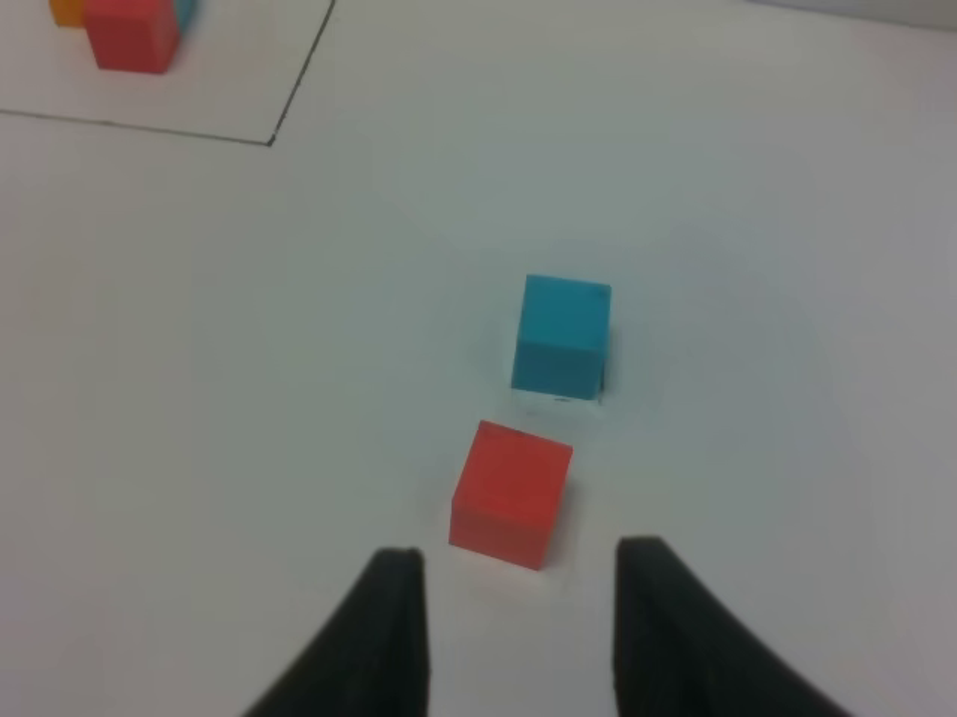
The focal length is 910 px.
Looking at the cyan-blue cube seen at (559, 335), how wide is it?
Answer:
1.6 in
Work out which of the cyan-blue cube seen at (559, 335) and the template seen at (210, 97) is closer to the camera.
Answer:
The cyan-blue cube
Any idea how far the red cube seen at (510, 493) is from the template seen at (210, 97)?
Answer:
13.1 in
